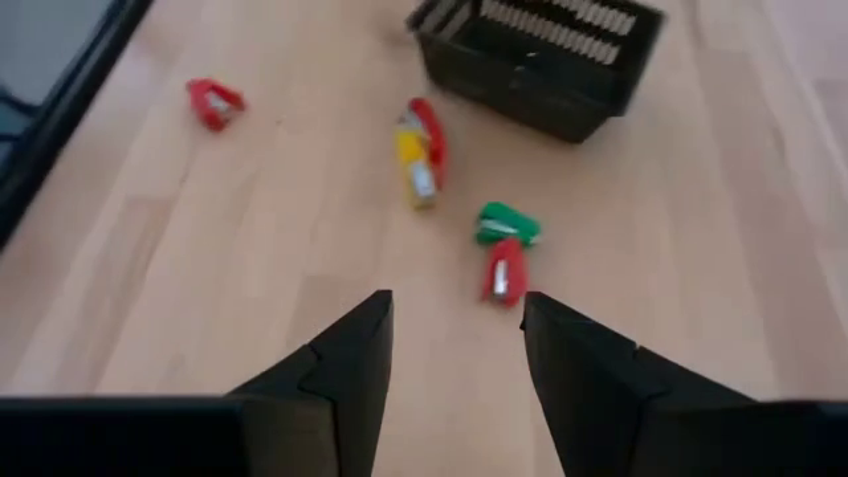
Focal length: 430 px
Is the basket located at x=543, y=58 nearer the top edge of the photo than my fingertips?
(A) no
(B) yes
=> (B)
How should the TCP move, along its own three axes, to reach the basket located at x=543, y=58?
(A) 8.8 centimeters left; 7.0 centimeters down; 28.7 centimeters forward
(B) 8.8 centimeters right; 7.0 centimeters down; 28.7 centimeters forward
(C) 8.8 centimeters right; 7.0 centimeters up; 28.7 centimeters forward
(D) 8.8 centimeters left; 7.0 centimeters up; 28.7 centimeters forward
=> (C)
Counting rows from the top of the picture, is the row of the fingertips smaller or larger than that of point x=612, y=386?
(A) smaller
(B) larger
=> (A)
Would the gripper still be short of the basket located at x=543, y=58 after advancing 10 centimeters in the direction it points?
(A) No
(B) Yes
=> (B)
